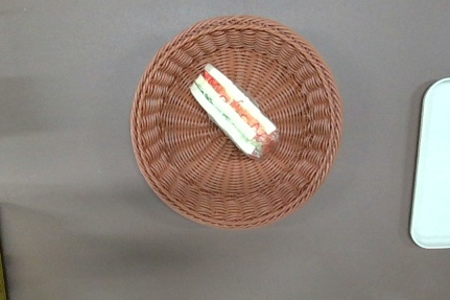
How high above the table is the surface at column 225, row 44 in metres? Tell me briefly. It's 0.021m up.
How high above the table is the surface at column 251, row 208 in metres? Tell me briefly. It's 0.031m up.
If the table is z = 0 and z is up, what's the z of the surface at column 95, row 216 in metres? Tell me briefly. It's 0.000m up.
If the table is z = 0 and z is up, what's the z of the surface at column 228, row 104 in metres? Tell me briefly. It's 0.088m up.
